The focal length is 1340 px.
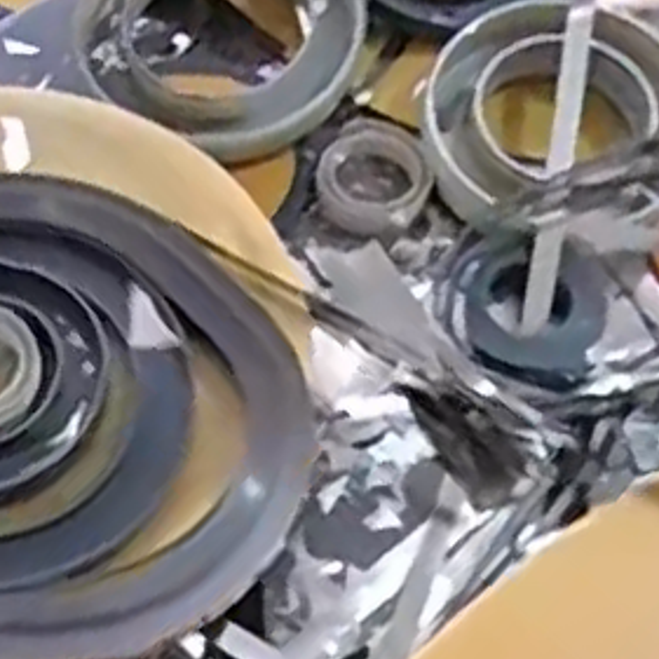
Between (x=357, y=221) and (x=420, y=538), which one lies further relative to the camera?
(x=357, y=221)

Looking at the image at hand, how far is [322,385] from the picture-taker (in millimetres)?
614

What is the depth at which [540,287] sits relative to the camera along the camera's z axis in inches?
25.83

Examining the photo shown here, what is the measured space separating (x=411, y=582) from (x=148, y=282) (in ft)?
0.568

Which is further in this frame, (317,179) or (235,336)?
(317,179)

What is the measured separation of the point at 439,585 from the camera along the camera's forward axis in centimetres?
58.3

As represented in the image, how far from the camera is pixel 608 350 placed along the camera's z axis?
64.8cm

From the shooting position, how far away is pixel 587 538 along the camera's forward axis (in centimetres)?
53.5

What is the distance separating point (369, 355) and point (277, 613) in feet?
0.432

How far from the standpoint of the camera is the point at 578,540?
53.4 cm

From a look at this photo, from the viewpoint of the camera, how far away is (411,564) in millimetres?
589

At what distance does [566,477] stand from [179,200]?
0.213m

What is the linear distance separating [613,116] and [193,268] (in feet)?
0.814

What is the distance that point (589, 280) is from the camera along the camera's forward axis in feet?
2.142

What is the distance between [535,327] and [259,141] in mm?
164

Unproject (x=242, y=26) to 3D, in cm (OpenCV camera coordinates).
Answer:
(-4.8, -16.6, 73.6)

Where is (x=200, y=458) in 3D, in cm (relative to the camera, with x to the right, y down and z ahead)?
(-5.2, 5.2, 54.0)

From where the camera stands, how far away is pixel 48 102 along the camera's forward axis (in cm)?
63.2

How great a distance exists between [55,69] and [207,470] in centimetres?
28.1

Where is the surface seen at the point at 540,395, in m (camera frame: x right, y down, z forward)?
(0.097, 0.031, 0.635)
